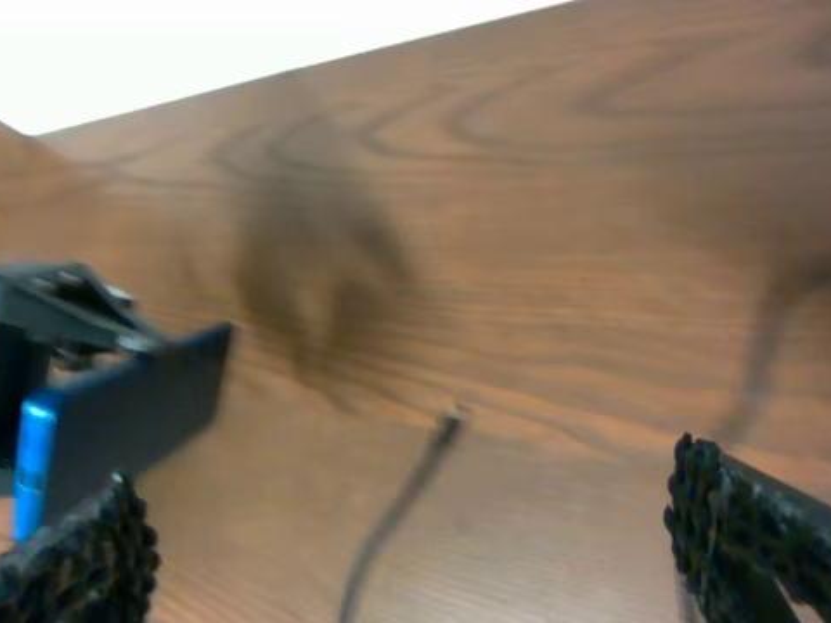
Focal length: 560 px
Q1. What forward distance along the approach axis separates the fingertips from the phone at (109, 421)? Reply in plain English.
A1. The forward offset of the phone at (109, 421) from the gripper's fingertips along the tool axis is 142 millimeters.

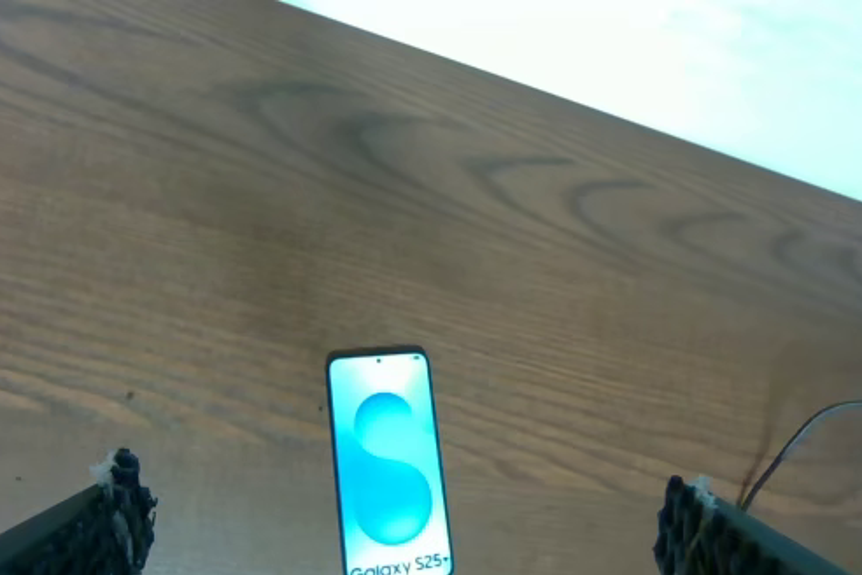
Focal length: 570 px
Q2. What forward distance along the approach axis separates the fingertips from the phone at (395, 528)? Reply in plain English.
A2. The forward offset of the phone at (395, 528) from the gripper's fingertips along the tool axis is 210 millimeters.

